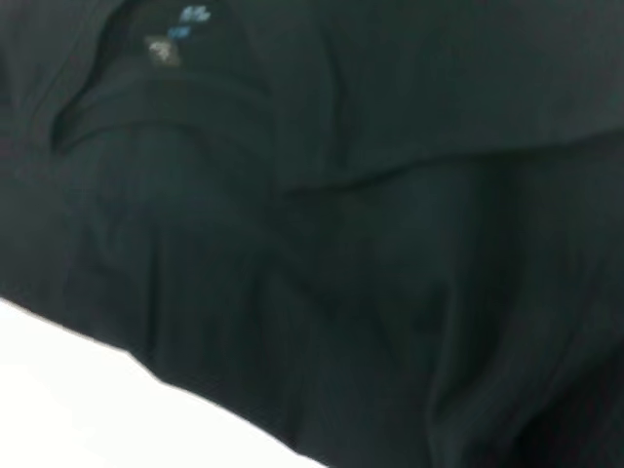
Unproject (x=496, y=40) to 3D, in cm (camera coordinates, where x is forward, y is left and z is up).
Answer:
(23.8, -7.1, 7.8)

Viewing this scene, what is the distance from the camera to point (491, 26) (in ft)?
0.785

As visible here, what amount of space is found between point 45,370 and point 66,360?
16 mm

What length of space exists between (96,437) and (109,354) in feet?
0.126

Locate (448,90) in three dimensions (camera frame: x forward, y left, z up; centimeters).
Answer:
(24.6, -5.4, 6.0)

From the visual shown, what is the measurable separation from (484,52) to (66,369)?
0.246 m

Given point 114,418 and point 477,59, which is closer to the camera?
point 477,59

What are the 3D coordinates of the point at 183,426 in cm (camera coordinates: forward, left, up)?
(26.1, 5.9, -8.4)

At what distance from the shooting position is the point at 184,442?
25.9cm

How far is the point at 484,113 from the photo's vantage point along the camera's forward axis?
0.238 metres

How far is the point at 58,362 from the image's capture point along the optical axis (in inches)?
11.93

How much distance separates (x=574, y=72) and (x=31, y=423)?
0.299 metres

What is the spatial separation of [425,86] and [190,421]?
6.96 inches

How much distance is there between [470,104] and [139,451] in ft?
0.684

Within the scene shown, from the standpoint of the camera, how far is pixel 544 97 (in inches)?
9.04

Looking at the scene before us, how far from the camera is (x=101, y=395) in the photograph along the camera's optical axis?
286mm

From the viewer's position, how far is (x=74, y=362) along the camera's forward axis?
298mm

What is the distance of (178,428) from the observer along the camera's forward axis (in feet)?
0.859

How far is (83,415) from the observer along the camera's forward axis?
288mm
